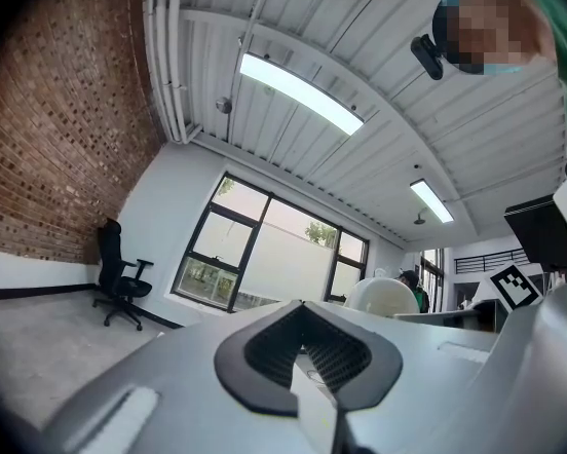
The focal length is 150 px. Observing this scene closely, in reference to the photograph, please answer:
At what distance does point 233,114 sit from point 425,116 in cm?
239.6

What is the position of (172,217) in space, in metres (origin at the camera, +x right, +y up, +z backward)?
(-1.657, 0.144, -2.076)

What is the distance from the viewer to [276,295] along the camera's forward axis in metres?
2.62

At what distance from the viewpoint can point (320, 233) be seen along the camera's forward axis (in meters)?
3.23

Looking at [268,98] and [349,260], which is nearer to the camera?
[268,98]

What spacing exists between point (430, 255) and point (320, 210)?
6025 millimetres

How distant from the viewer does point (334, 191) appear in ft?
9.36

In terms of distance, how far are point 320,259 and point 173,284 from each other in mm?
2678

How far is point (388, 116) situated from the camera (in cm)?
109.0

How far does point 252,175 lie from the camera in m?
2.66

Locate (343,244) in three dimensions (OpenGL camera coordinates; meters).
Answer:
(1.371, -0.416, -3.368)

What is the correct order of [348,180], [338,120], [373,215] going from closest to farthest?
1. [338,120]
2. [348,180]
3. [373,215]

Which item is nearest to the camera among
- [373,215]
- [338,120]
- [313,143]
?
[338,120]

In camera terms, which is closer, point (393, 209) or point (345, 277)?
point (393, 209)

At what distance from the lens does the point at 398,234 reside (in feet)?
11.48

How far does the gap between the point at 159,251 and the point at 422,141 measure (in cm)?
351.2

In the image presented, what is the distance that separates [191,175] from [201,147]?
0.58m

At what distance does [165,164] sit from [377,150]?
10.474 feet

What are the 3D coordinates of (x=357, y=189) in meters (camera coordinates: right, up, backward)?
(1.328, 0.683, -2.549)

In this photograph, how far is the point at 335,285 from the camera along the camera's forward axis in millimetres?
3061

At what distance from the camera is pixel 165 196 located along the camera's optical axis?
2.09 metres

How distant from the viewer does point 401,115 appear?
1.03 m

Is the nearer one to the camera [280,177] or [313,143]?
[313,143]
